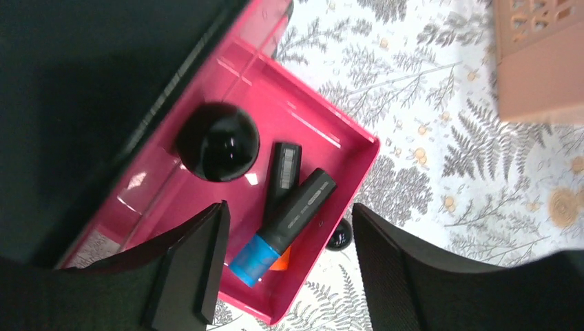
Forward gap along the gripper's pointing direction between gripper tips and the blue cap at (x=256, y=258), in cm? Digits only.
1.0

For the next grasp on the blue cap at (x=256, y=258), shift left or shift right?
left

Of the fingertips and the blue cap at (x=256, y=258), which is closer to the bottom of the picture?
the blue cap at (x=256, y=258)

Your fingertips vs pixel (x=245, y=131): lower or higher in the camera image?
lower

